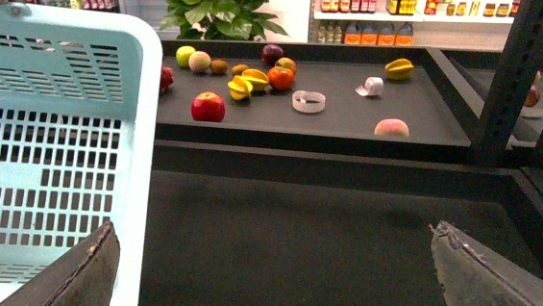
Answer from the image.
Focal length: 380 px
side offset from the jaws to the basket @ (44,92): Left 242 millimeters
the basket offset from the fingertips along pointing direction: 356 millimeters
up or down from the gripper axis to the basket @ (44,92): Down
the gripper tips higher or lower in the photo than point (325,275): Higher
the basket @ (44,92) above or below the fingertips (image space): Above
